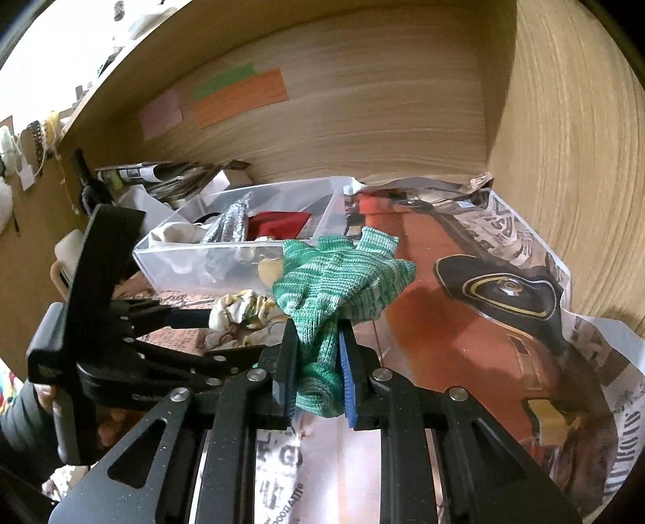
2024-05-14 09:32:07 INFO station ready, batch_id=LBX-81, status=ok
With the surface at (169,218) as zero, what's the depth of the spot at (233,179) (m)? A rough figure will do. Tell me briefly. The spot at (233,179) sits 0.09 meters further back.
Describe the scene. A gripper holds a knitted item above a surface covered with printed paper. Behind it is a clear plastic container with fabric items inside, next to a wooden panel with coloured paper notes stuck on it.
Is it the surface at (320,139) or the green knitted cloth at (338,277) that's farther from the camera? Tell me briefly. It's the surface at (320,139).
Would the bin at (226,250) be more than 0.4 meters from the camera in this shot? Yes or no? No.
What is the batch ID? LBX-81
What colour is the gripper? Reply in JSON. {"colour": "black"}
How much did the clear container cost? I can't tell its price from the photo.
